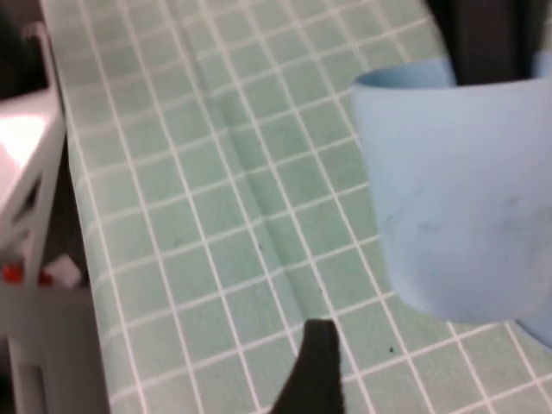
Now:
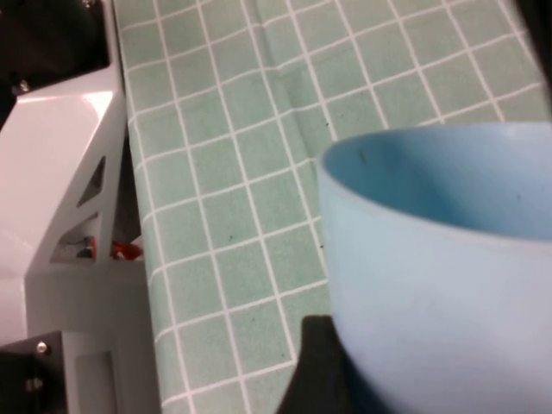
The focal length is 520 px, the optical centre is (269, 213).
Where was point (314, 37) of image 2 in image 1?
[245, 66]
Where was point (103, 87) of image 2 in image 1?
[42, 107]
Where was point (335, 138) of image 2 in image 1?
[267, 154]
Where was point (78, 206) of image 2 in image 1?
[13, 224]
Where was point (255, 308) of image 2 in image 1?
[201, 304]
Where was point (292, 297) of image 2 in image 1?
[236, 293]
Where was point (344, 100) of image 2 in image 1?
[273, 122]
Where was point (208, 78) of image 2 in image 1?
[146, 101]
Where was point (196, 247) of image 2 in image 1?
[142, 251]
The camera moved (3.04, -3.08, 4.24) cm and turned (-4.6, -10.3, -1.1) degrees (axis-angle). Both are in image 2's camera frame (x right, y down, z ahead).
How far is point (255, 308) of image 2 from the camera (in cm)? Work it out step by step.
In image 1: (201, 304)
Lens distortion: small
Corrected for the turn = (201, 304) rotated by (4.6, 10.3, 1.1) degrees = (294, 260)
Parallax in y = 260 - 308 = -48 px
Pixels from centre = 260 - 213 = 47 px
Depth = (focal length * move down - pixels from centre * move ahead) / parallax = (520 * (-3.08) - 47 * 4.24) / (-48) = (-1601.6 - 199.28) / (-48) = -1800.88 / (-48) = 37.5 cm
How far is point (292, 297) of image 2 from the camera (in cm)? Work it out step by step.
In image 1: (236, 293)
Lens distortion: small
Corrected for the turn = (236, 293) rotated by (4.6, 10.3, 1.1) degrees = (329, 251)
Parallax in y = 251 - 297 = -46 px
Pixels from centre = 251 - 213 = 38 px
Depth = (focal length * move down - pixels from centre * move ahead) / parallax = (520 * (-3.08) - 38 * 4.24) / (-46) = (-1601.6 - 161.12) / (-46) = -1762.72 / (-46) = 38.3 cm
